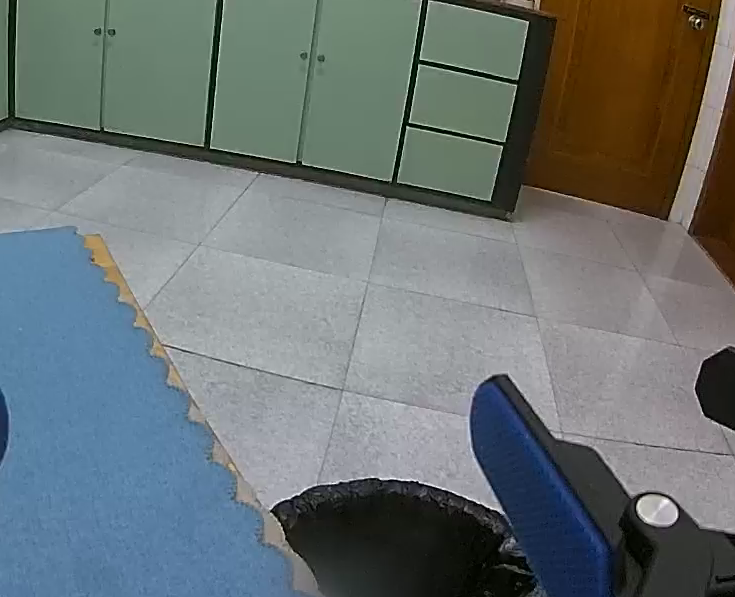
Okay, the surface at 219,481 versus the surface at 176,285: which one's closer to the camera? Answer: surface at 219,481
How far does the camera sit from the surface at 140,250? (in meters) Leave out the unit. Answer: 1.63
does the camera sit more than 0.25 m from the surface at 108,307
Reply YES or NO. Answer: YES
